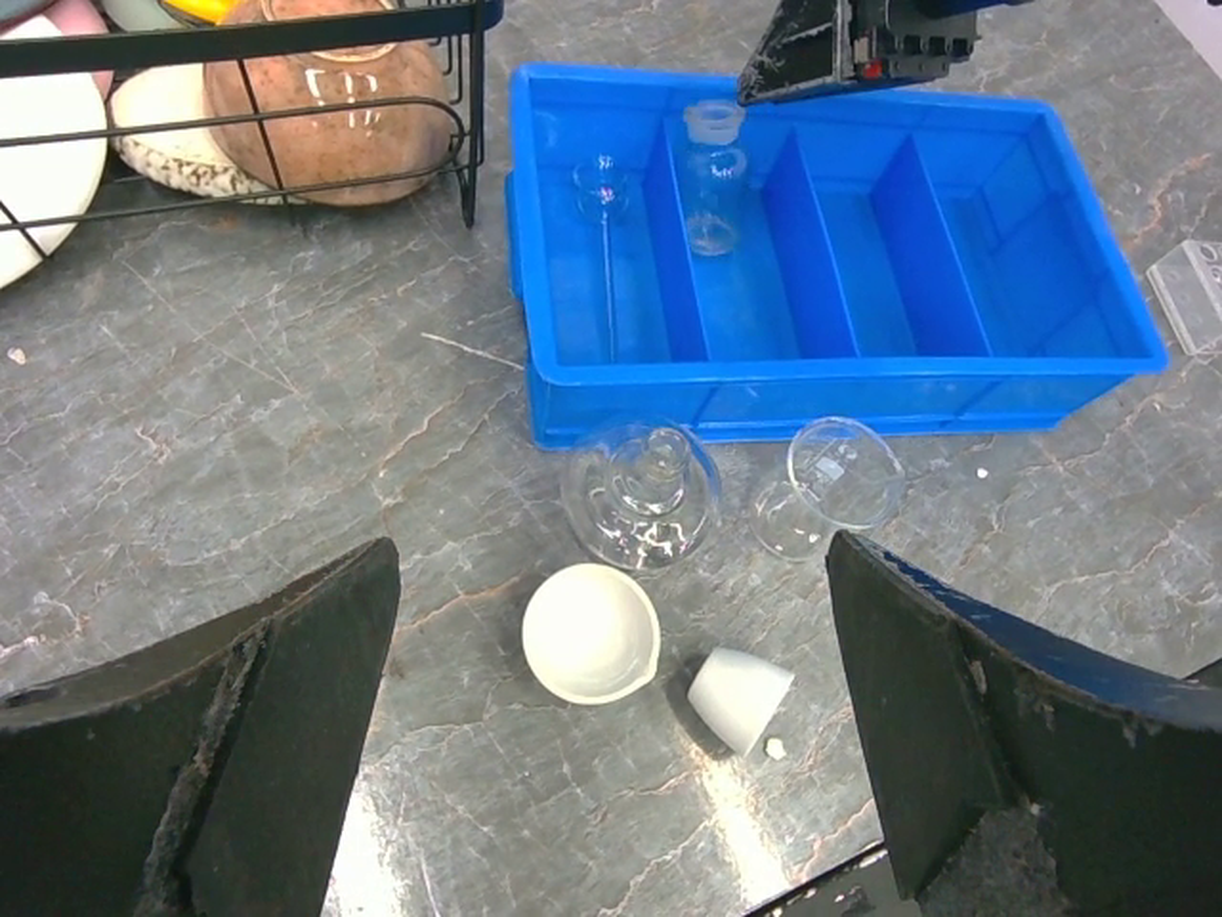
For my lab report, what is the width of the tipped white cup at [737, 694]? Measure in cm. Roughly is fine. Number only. 4
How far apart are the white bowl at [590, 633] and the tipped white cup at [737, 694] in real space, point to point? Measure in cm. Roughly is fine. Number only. 7
